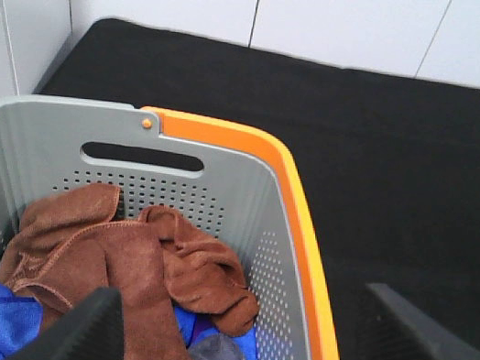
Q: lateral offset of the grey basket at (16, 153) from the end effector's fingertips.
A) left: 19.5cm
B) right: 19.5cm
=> A)
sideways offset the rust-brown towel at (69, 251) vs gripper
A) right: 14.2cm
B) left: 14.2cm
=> B)
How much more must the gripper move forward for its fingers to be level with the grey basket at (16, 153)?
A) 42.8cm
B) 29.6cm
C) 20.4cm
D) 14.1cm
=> B)
